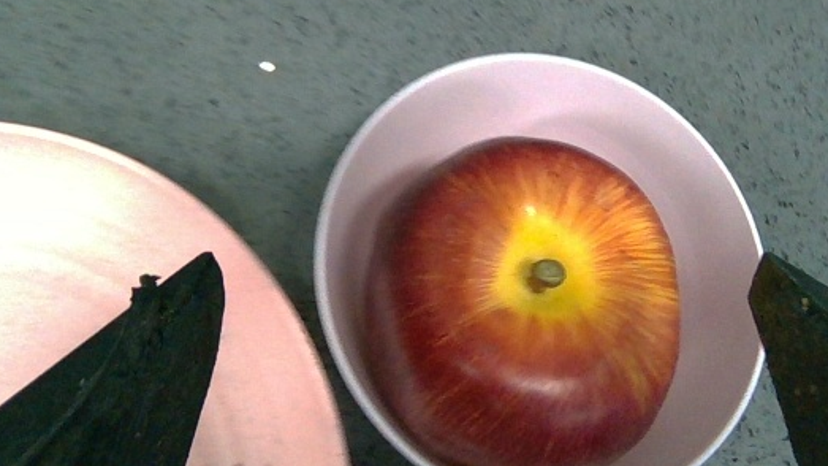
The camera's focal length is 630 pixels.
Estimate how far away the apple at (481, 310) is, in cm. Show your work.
Physical size ≈ 7.1 cm
Edge pixels: (366, 310), (678, 310)
Size in pixels = 678 − 366 = 312 px
Depth = focal length × physical size ÷ size in pixels = 630 × 7.1 ÷ 312 = 14.3 cm
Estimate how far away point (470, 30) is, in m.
0.24
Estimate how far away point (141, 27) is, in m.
0.22
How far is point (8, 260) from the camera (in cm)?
17.9
